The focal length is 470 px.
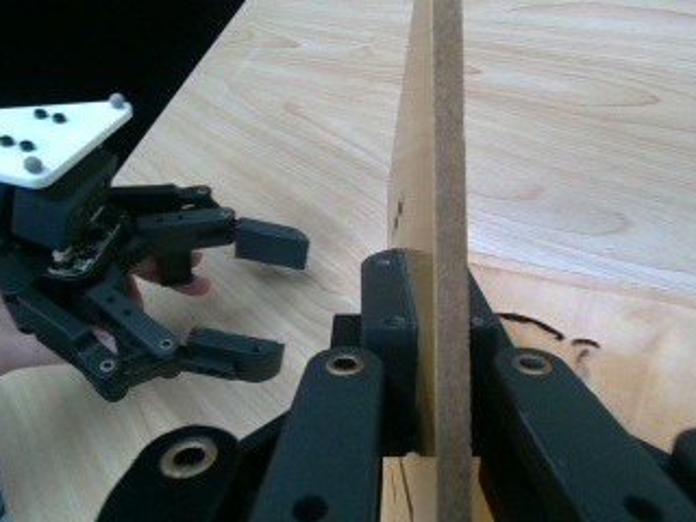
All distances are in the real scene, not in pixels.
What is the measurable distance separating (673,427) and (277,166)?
0.895 ft

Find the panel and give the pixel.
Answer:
(431,164)

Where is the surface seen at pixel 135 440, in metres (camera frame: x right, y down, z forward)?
(-0.131, 0.111, 0.298)

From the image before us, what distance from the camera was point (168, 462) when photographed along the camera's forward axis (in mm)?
56

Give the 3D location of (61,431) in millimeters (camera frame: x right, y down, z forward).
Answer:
(-202, 121, 343)

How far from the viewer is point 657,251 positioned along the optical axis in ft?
0.601

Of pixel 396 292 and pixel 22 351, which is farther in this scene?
pixel 22 351

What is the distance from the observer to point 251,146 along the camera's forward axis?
0.365 meters

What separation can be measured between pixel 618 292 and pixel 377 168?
153 millimetres

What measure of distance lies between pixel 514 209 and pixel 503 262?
3.1 cm

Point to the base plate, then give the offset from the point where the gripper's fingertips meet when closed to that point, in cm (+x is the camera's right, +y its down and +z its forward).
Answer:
[629,349], offset (8.9, 2.6, 5.6)

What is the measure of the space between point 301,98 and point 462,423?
0.331 m

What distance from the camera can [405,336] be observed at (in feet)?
0.259

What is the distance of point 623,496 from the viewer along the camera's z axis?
4.7 cm

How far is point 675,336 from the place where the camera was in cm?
16.2

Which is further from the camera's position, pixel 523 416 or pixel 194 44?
pixel 194 44

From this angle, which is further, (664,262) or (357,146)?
(357,146)

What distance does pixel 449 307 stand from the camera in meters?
0.065

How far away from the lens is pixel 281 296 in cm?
28.3
